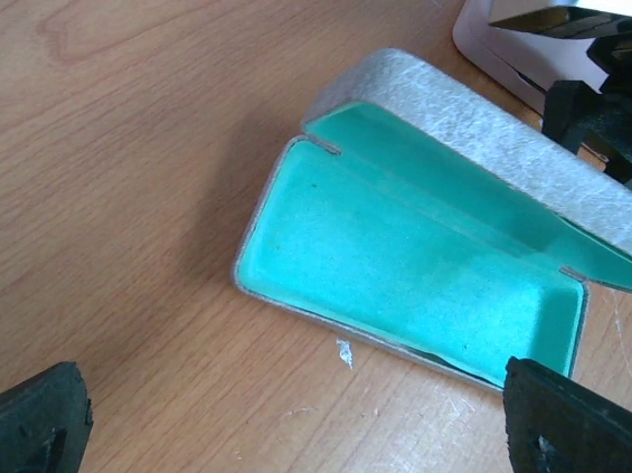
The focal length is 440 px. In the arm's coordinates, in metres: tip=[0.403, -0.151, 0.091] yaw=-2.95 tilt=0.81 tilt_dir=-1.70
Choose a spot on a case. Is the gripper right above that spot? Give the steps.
Case: at (421, 224)
Going straight down, the gripper lands at: (228, 382)
Gap right in the picture ≈ 0.089 m
Gap up in the picture ≈ 0.071 m
Picture right, in the arm's axes = (cos(yaw), sin(yaw)) = (cos(-2.95), sin(-2.95)) = (-0.982, -0.190)
Picture up, in the arm's axes = (-sin(yaw), cos(yaw)) = (0.190, -0.982)
Move = gap right · picture right + gap up · picture up = 0.089 · (-0.982, -0.190) + 0.071 · (0.190, -0.982) = (-0.074, -0.087) m
Goal = tip + move = (0.403, -0.151) + (-0.074, -0.087) = (0.329, -0.238) m
Length of the move = √((-0.074)² + (-0.087)²) = 0.114 m
Lined up (within 0.02 m)? 0.114 ≥ 0.02, so no
